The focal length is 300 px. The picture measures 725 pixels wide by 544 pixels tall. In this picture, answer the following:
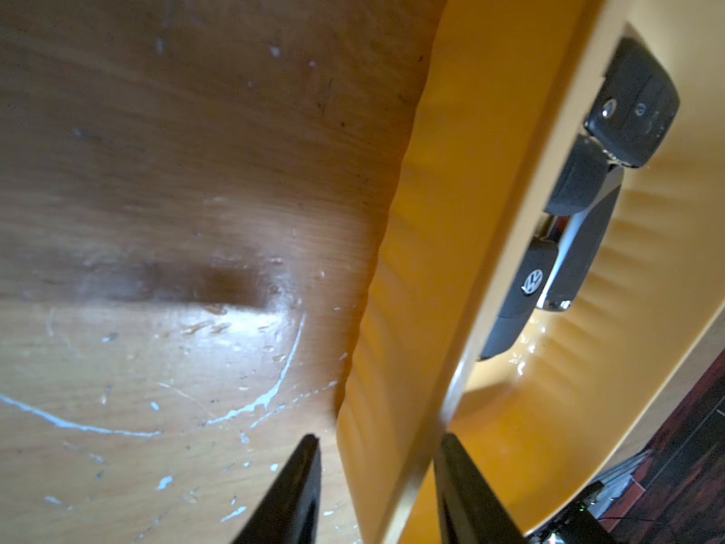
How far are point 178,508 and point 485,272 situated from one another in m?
0.173

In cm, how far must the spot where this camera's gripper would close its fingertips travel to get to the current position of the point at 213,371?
6.8

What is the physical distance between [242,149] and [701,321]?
20.7cm

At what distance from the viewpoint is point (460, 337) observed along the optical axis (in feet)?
0.220

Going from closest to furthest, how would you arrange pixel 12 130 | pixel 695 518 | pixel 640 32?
pixel 12 130, pixel 640 32, pixel 695 518

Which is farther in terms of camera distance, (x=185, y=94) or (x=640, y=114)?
(x=640, y=114)

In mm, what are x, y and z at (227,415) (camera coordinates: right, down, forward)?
(-57, 57, 132)

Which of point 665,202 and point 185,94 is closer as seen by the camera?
point 185,94

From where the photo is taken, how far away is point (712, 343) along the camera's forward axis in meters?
0.465

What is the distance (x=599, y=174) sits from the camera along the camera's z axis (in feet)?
0.413

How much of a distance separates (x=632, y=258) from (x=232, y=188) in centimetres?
19.7

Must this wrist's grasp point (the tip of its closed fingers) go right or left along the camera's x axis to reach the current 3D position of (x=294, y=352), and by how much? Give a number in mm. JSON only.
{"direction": "left", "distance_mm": 33}

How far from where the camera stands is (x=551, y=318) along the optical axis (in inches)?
7.70

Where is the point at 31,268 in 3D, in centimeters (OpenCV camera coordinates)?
(-8.7, -0.1, 8.4)

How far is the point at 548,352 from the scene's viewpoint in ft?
0.651

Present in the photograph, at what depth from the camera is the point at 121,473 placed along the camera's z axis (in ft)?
0.405

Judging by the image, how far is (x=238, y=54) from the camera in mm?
81

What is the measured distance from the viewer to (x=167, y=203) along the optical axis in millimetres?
89

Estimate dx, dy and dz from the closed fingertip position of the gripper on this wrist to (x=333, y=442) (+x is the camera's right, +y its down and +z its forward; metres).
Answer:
(-0.020, 0.038, 0.075)

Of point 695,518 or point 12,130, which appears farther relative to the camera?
point 695,518

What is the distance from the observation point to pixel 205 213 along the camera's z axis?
0.094m

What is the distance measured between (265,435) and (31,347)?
0.091m

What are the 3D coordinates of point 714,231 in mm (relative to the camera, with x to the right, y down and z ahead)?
(162, -17, 134)

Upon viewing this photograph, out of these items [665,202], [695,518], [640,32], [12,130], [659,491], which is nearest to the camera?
[12,130]

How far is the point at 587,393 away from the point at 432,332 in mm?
165

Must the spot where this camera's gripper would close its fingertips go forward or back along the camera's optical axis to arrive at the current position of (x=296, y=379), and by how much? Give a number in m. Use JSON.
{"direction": "forward", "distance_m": 0.045}

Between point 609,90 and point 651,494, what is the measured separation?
87.0 cm
